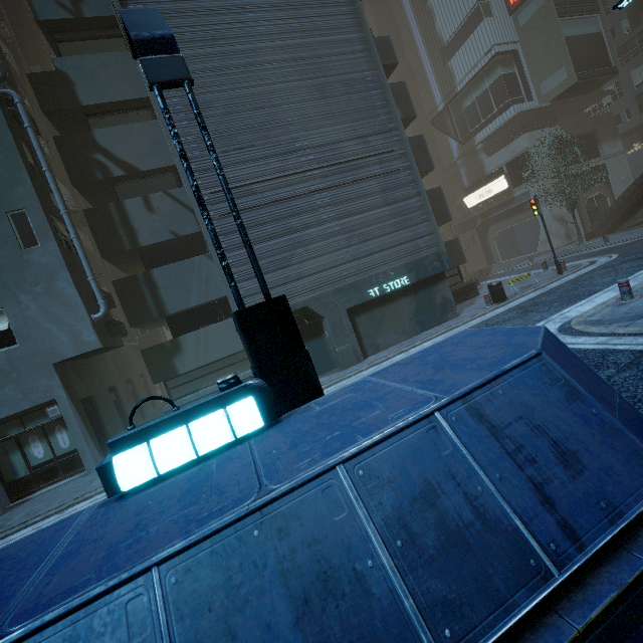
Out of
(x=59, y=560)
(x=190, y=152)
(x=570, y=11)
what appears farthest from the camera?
(x=570, y=11)

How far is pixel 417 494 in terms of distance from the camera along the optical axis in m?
1.65

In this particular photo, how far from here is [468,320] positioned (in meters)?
13.2

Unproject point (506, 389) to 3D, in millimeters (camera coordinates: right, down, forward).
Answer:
(1166, 426, 2021)

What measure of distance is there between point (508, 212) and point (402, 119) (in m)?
19.6

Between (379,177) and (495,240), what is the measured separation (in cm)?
2585

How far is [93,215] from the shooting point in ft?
42.2

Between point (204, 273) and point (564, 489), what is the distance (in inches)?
557

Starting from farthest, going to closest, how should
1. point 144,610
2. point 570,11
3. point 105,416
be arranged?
point 570,11 > point 105,416 > point 144,610

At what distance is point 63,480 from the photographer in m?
11.1

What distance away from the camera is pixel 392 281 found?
13.2m

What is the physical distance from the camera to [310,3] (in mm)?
12875

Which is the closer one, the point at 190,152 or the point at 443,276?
the point at 190,152

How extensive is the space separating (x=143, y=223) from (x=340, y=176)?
8351 mm

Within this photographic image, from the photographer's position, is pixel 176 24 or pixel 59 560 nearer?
pixel 59 560

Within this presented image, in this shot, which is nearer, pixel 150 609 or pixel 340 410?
pixel 150 609

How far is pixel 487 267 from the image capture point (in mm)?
34188

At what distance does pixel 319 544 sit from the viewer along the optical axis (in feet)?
4.96

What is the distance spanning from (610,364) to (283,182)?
1098cm

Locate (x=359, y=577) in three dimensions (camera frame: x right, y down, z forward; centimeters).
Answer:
(17, 115, 144)

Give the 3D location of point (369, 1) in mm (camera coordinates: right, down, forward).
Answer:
(5548, -37200, 37375)

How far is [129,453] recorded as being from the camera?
2.32m

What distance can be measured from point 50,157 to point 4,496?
19927mm
